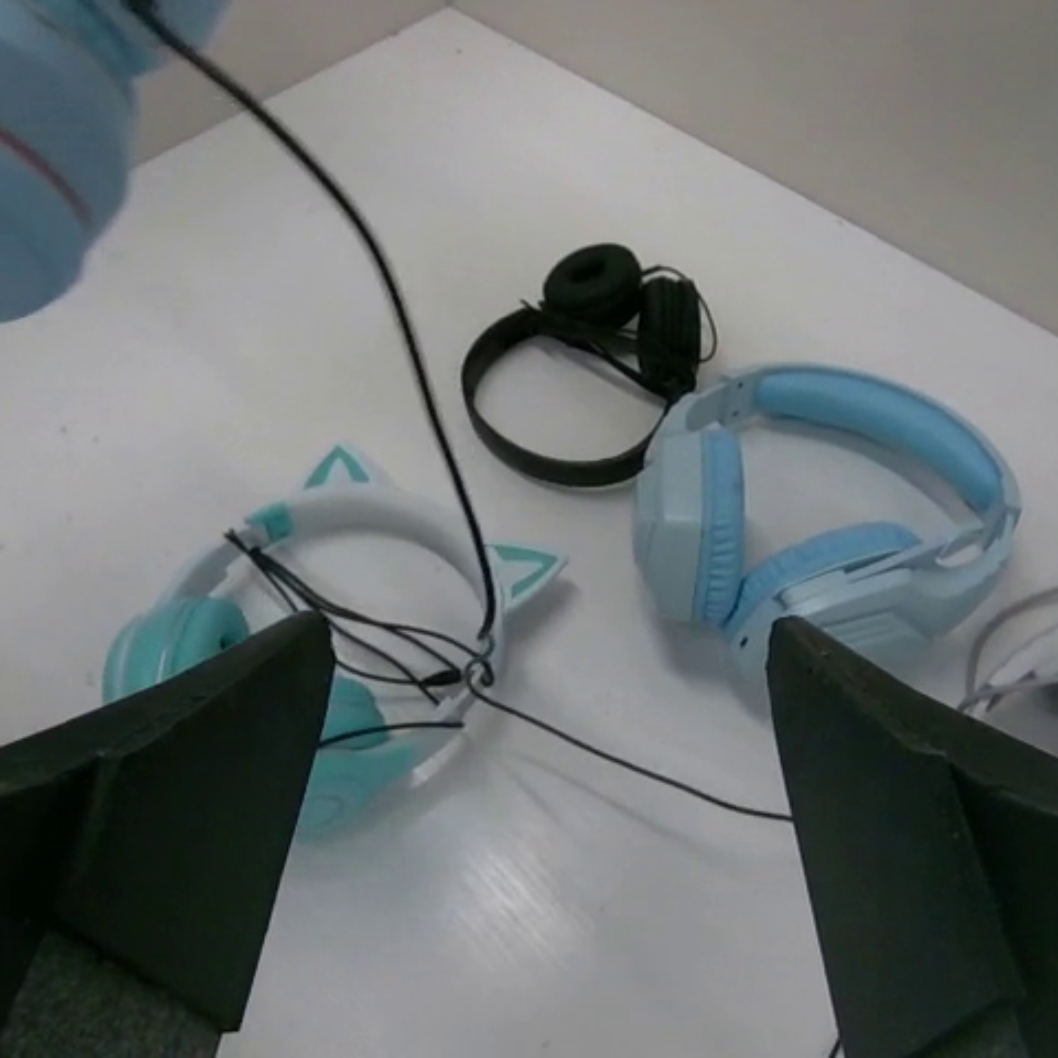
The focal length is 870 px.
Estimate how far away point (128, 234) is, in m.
0.674
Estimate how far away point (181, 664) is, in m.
0.401
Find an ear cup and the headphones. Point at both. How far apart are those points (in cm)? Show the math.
Ear cup: at (856, 545), depth ≈ 41.4 cm
Headphones: at (884, 589), depth ≈ 40.1 cm
Offset across the image ≈ 2.2 cm
Depth offset = 41.4 − 40.1 = 1.3 cm
Distance = √(offset across the image² + depth offset²) = √(2.2² + 1.3²) = 2.6 cm
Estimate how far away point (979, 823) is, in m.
0.070
